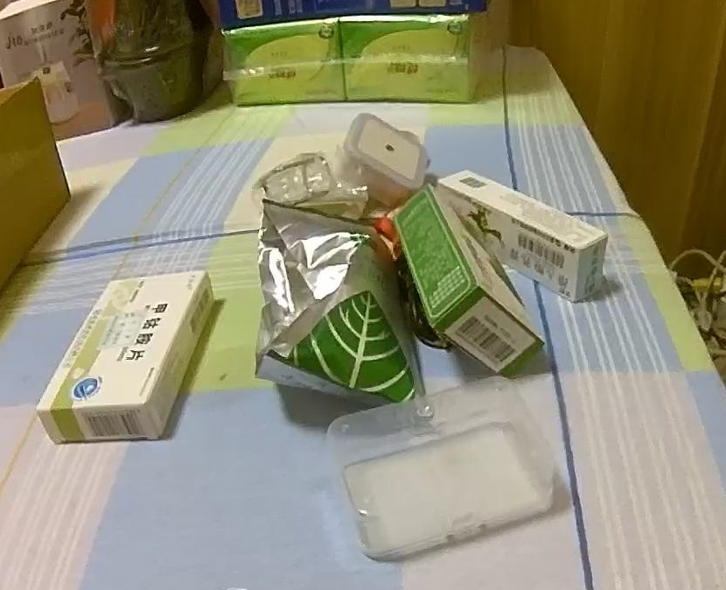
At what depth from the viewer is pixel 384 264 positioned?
372 millimetres

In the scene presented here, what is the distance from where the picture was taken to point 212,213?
1.716 feet

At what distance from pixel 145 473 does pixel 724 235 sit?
98.9cm

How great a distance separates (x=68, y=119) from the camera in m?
0.734

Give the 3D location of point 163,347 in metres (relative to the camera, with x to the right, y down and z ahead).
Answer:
(-0.109, 0.024, 0.347)

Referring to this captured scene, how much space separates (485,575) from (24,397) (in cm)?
29.8

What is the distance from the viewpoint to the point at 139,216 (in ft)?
1.771

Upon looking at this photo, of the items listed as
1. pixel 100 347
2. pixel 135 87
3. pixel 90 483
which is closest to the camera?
pixel 90 483

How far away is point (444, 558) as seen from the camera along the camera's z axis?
0.810ft

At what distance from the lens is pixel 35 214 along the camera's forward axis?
0.537 m

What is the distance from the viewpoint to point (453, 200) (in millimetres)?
438

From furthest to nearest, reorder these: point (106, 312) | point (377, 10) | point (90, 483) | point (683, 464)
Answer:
1. point (377, 10)
2. point (106, 312)
3. point (90, 483)
4. point (683, 464)

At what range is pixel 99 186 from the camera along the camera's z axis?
612mm

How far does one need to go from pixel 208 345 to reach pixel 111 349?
0.060 m

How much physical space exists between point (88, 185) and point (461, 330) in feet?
1.538

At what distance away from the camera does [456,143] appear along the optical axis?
1.894 ft

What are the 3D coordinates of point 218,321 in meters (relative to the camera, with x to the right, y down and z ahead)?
(-0.090, 0.014, 0.403)

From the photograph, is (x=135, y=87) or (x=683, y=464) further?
(x=135, y=87)

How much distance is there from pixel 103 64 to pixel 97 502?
0.574 meters

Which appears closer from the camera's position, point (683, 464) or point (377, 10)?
point (683, 464)

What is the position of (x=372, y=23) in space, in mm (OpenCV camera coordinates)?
(0, -279, 630)

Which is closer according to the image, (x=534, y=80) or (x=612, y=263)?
(x=612, y=263)

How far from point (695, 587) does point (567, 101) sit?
553 millimetres
